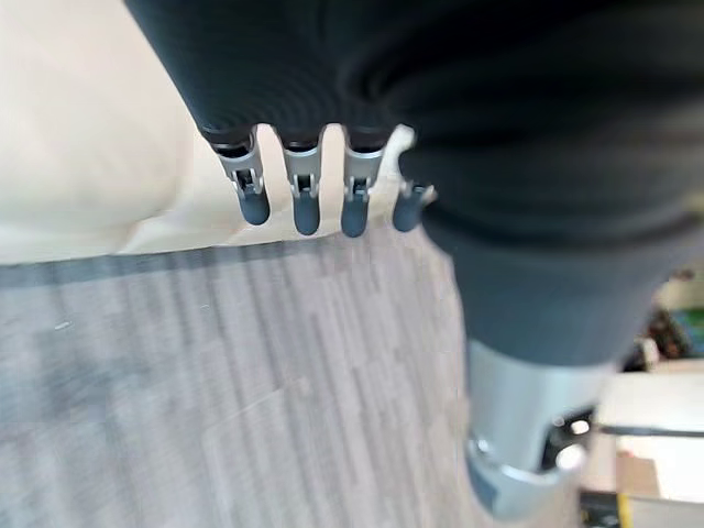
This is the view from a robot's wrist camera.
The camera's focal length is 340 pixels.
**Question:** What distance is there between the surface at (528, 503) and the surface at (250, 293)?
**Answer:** 72.6 centimetres.

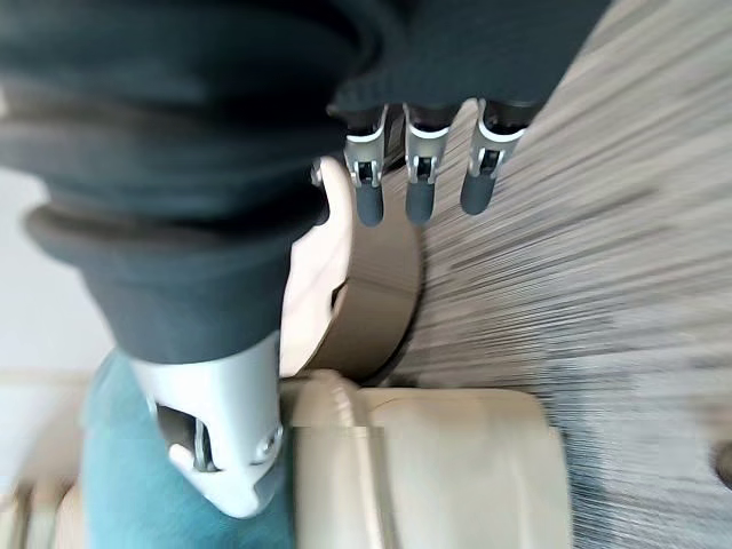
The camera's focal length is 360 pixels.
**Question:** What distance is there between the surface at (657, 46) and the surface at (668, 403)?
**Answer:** 54.4 centimetres.

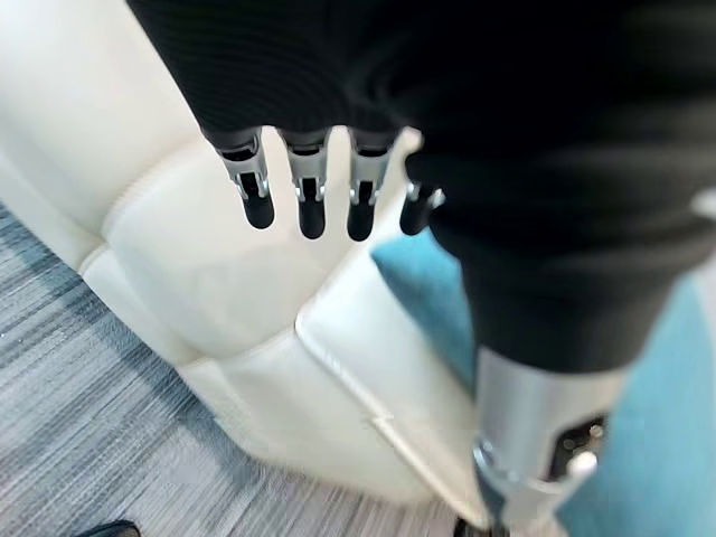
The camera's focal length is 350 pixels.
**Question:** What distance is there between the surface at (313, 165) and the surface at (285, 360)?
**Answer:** 25.3 centimetres.

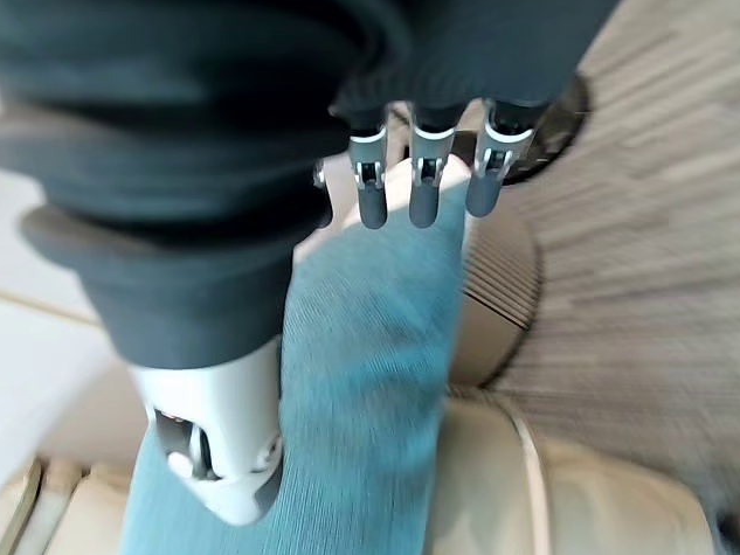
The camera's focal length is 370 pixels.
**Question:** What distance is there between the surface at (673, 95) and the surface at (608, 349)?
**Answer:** 51.5 centimetres.

